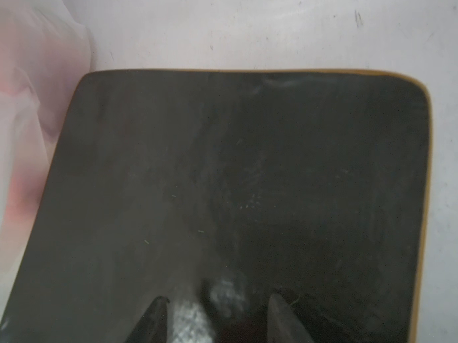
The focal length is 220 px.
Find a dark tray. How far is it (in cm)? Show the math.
Location: (283, 148)
Edge pixels: (36, 221), (426, 221)
Apparent span = 426 - 36 = 390 px
Physical span ≈ 19.9 cm
Distance from the camera = focal length · physical span / apparent span = 220 · 19.9 / 390 = 11.2 cm
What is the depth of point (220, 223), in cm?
10.7
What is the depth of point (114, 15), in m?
0.199
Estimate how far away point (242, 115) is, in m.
0.117
